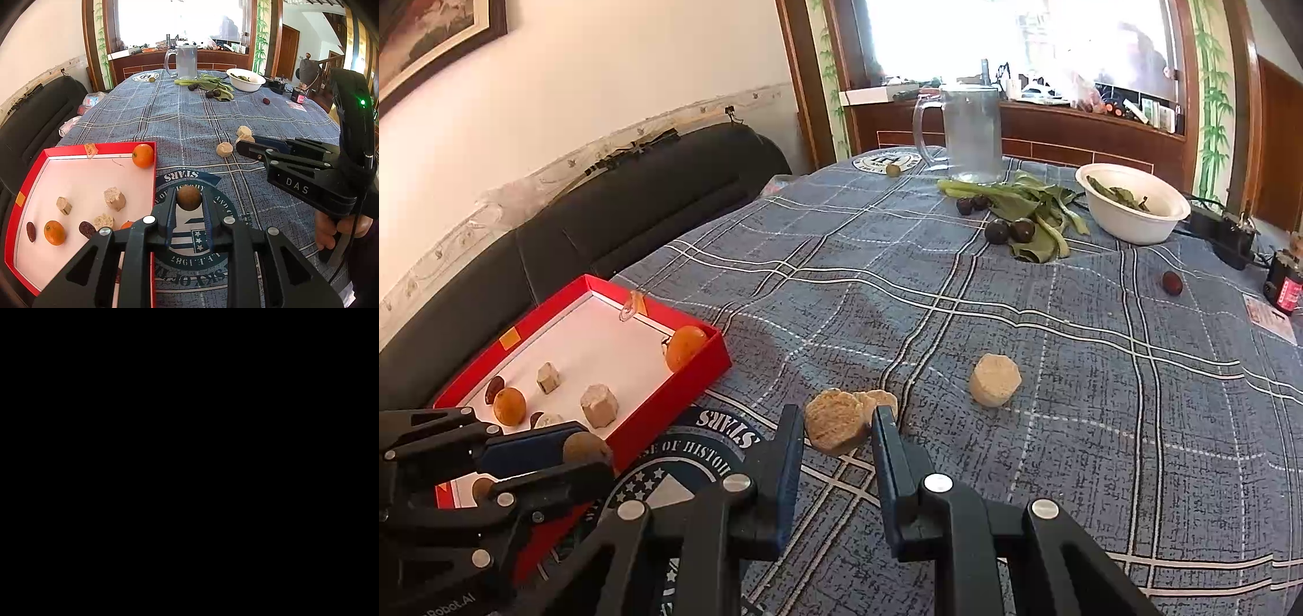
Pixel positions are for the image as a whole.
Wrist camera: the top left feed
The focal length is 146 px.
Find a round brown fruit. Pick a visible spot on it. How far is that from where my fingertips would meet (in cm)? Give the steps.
Where the fingertips would meet: at (187, 194), depth ≈ 13.1 cm
Round brown fruit: at (189, 198), depth ≈ 11.2 cm
Ahead = object depth - fingertip depth = 11.2 - 13.1 = -1.9 cm
Right of the fingertips ≈ 0.1 cm
Down from the fingertips ≈ -0.2 cm
Total distance = sqrt(ahead^2 + right^2 + down^2) = sqrt((-1.9)^2 + 0.1^2 + (-0.2)^2) = 1.9 cm
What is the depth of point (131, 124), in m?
0.304
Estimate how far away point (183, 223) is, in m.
0.160
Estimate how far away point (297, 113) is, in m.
0.366
